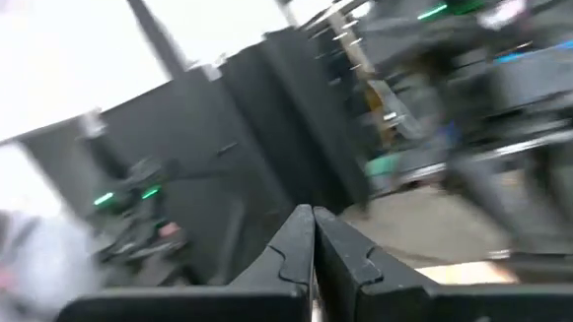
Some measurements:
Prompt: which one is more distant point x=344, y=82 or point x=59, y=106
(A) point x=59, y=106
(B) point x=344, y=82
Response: (B) point x=344, y=82

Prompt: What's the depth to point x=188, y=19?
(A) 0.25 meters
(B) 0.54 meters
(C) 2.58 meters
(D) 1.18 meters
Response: (C) 2.58 meters

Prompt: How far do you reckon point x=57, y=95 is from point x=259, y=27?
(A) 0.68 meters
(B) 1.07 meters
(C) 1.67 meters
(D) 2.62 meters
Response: (C) 1.67 meters

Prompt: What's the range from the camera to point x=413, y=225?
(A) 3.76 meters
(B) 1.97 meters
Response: (B) 1.97 meters

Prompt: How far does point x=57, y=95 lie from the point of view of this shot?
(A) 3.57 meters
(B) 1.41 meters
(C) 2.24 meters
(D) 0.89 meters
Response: (C) 2.24 meters

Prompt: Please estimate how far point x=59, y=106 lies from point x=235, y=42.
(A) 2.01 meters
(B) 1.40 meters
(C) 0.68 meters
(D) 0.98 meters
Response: (B) 1.40 meters

